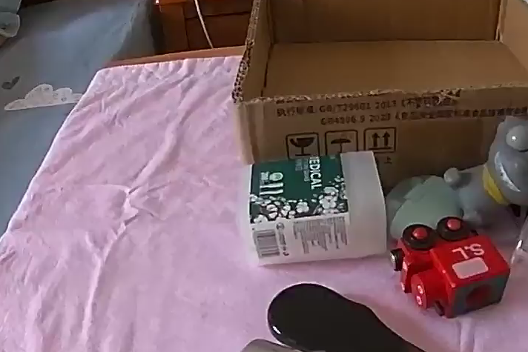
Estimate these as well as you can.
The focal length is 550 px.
versus the cardboard box seen at (410,74), the red toy train in camera depth: closer
the on-screen vertical direction for getting the cardboard box seen at (410,74) to the red toy train is down
